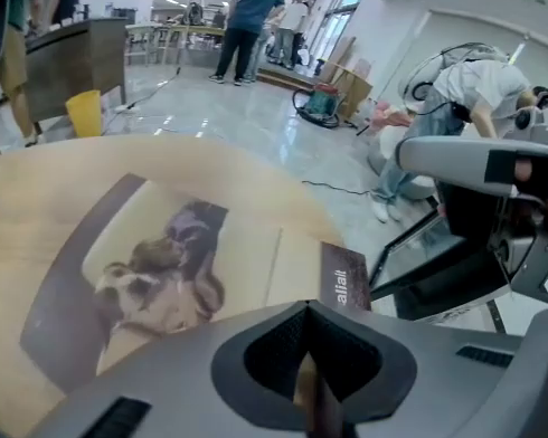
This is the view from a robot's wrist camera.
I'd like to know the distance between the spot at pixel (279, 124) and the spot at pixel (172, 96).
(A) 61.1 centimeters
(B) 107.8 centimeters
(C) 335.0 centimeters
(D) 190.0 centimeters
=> (B)
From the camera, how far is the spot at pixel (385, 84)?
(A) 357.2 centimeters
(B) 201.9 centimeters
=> (B)
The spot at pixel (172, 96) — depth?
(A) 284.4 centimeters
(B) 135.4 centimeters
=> (B)
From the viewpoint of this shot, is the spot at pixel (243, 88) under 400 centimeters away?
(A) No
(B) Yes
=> (B)
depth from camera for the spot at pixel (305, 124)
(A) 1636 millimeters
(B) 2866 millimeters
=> (A)
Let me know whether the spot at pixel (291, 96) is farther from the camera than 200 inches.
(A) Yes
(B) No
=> (B)
